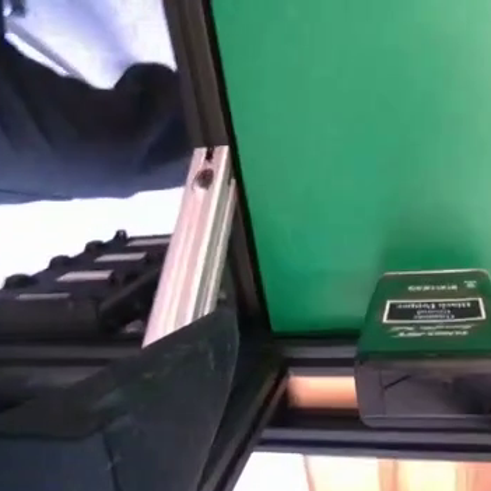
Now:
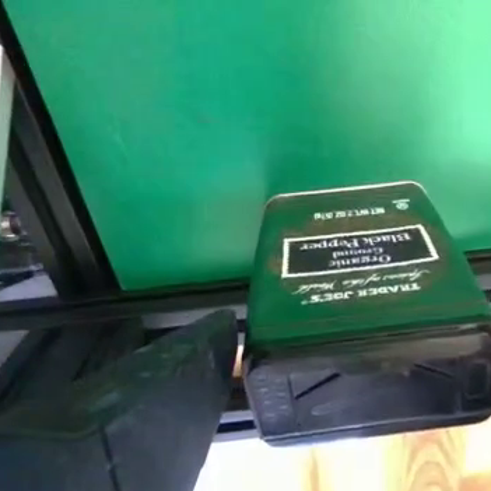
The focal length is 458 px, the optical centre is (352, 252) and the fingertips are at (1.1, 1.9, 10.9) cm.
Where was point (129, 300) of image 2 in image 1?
[277, 338]
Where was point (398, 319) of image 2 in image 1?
[449, 347]
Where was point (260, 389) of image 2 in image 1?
[359, 379]
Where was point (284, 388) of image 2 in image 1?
[377, 381]
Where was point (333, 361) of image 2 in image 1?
[407, 367]
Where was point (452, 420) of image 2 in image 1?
[482, 419]
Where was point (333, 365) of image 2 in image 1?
[406, 370]
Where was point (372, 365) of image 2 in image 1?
[430, 373]
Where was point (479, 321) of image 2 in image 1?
out of view
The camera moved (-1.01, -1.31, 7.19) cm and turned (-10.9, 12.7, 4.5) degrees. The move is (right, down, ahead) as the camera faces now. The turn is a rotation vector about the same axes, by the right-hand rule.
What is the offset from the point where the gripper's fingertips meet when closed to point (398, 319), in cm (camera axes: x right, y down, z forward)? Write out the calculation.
Same point in image 1: (449, 347)
Lens distortion: small
Corrected for the turn = (449, 347) rotated by (10.9, -12.7, -4.5) degrees = (348, 254)
Disparity in y = 254 − 319 = -65 px
Pixels from centre = 254 − 252 = 2 px
Depth = (focal length × move down − pixels from centre × move ahead) ÷ disparity = (458 × (-1.31) − 2 × 7.19) ÷ (-65) = (-599.98 − 14.38) ÷ (-65) = -614.36 ÷ (-65) = 9.5 cm
Right of the camera = (x − centre x) × depth ÷ focal length = (398 − 352) × 9.5 ÷ 458 = 1.0 cm
Down from the camera = (y − centre y) × depth ÷ focal length = (319 − 252) × 9.5 ÷ 458 = 1.4 cm
From the fingertips = (right, down, depth) − fingertips = (1.0, 1.4, 9.5) − (1.1, 1.9, 10.9) = (-0.1, -0.5, -1.4) cm
Between the fingers? yes
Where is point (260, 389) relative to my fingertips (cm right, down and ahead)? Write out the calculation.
Same point in image 1: (359, 379)
Lens distortion: small
Corrected for the turn = (359, 379) rotated by (10.9, -12.7, -4.5) degrees = (264, 293)
Disparity in y = 293 − 389 = -96 px
Pixels from centre = 293 − 252 = 41 px
Depth = (focal length × move down − pixels from centre × move ahead) ÷ disparity = (458 × (-1.31) − 41 × 7.19) ÷ (-96) = (-599.98 − 294.79) ÷ (-96) = -894.77 ÷ (-96) = 9.3 cm
Right of the camera = (x − centre x) × depth ÷ focal length = (260 − 352) × 9.3 ÷ 458 = -1.9 cm
Down from the camera = (y − centre y) × depth ÷ focal length = (389 − 252) × 9.3 ÷ 458 = 2.8 cm
From the fingertips = (right, down, depth) − fingertips = (-1.9, 2.8, 9.3) − (1.1, 1.9, 10.9) = (-3.0, 0.9, -1.6) cm
Between the fingers? maybe
